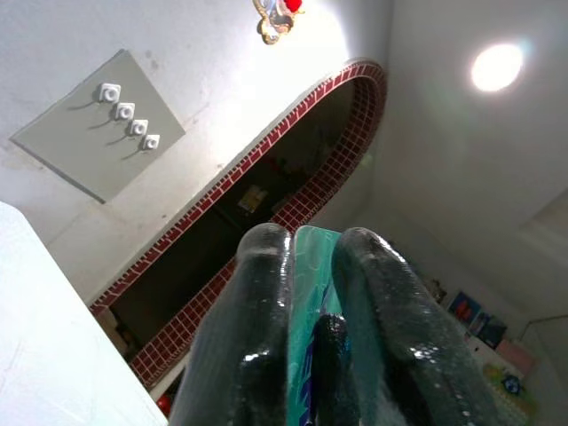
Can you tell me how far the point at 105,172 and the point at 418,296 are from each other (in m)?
0.993

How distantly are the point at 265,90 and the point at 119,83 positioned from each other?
50.7 centimetres

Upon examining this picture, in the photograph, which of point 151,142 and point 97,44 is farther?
point 151,142

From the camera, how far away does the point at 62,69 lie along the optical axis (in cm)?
71.4

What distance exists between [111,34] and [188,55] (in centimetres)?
19.7

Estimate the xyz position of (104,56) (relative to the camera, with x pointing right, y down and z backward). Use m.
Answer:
(-0.383, -0.334, -0.752)

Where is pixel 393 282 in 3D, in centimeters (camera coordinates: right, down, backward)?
(2.1, 1.3, -6.9)

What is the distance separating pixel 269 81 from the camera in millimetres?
1171

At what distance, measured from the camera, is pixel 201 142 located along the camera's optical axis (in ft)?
3.659

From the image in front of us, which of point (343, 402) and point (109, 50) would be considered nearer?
point (343, 402)

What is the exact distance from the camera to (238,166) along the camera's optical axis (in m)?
1.309

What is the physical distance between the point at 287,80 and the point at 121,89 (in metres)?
0.597

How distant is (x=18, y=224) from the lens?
29.58 inches

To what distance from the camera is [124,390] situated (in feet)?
1.748

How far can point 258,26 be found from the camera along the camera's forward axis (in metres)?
0.992

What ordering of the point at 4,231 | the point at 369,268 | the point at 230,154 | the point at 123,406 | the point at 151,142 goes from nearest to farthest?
the point at 369,268 → the point at 123,406 → the point at 4,231 → the point at 151,142 → the point at 230,154

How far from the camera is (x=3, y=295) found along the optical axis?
1.636 feet

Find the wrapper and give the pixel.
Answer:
[311, 265]
